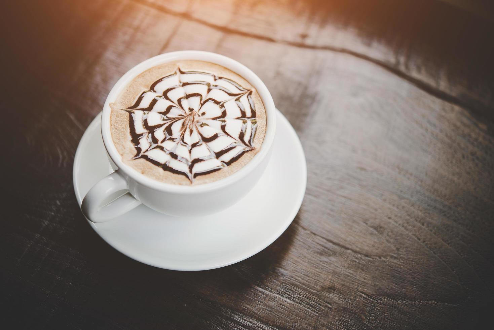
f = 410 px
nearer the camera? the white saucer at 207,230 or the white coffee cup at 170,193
white coffee cup

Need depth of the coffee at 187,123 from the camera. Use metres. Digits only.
0.249

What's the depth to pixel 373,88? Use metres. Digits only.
0.354

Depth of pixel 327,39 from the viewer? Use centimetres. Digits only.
38.0

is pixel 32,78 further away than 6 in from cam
yes

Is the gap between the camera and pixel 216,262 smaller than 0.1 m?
no

